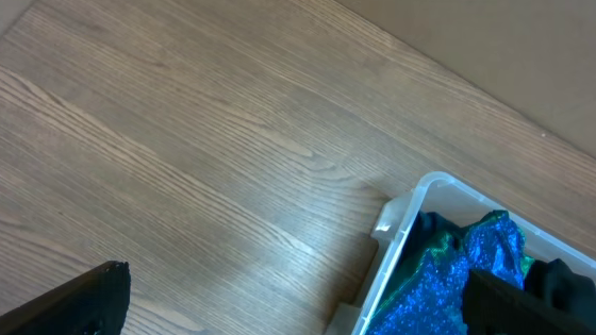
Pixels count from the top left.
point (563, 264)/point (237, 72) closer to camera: point (563, 264)
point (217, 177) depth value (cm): 49.6
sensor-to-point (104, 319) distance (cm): 8.5
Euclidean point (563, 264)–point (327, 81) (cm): 40.3
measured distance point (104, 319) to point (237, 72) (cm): 48.5
